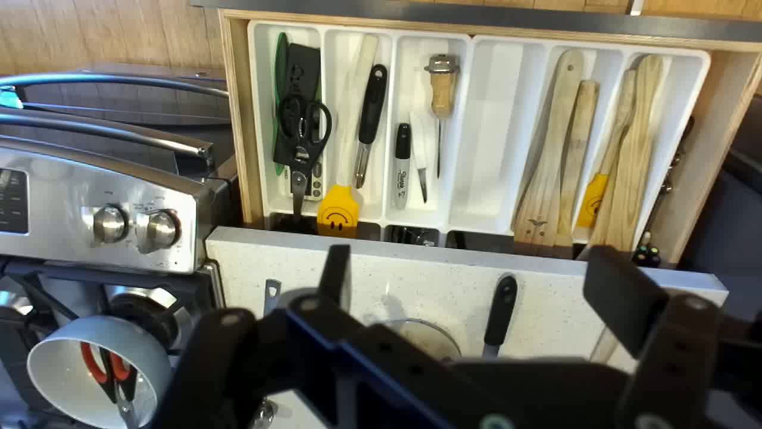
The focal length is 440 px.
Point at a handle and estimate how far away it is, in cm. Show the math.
Pixel: (377, 81)
Opposite edges: (365, 143), (380, 65)
Span in pixels = √((380 − 365)² + (143 − 65)²) = 79 px
True span ≈ 11.1 cm
Depth = focal length × true span / span in pixels = 440 × 11.1 / 79 = 61.8 cm
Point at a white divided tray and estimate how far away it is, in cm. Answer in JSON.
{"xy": [493, 139], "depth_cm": 64.1}
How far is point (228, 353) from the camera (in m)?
0.10
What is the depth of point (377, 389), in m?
0.09
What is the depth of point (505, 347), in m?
0.62
